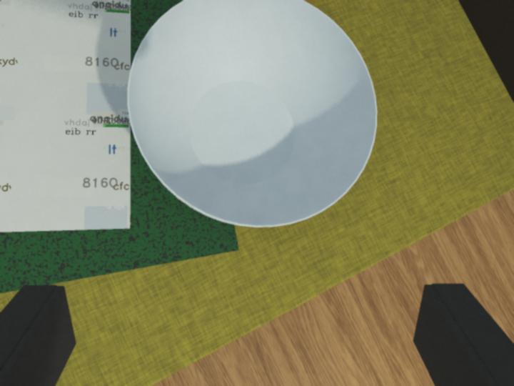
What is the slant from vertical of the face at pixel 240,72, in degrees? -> 48 degrees
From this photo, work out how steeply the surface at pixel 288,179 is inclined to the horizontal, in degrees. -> 44 degrees
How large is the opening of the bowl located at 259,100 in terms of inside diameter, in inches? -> 6.4in
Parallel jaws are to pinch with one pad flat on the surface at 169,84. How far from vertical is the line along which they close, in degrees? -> 51 degrees
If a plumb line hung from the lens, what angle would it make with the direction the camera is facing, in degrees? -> 15 degrees
